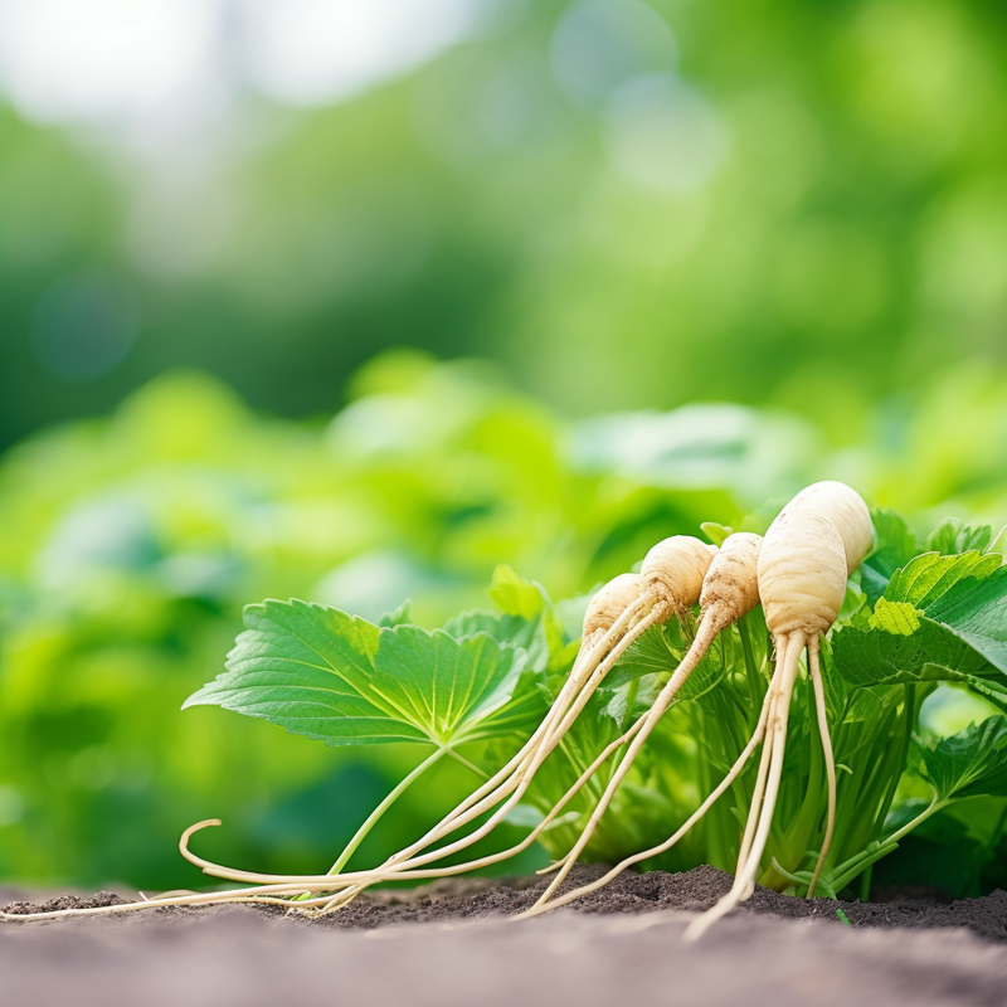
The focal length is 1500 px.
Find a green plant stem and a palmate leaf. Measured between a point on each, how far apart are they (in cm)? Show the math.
Green plant stem: pixel (385, 807), depth ≈ 48.4 cm
Palmate leaf: pixel (366, 679), depth ≈ 48.6 cm
Difference across the image ≈ 4.2 cm
Depth difference = 48.6 − 48.4 = 0.2 cm
Total distance = √(difference across the image² + depth difference²) = √(4.2² + 0.2²) = 4.2 cm
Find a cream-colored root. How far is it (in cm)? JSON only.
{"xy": [465, 817], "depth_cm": 46.0}
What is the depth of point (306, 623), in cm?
48.6
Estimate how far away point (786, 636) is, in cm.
45.5
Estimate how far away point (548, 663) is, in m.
0.515
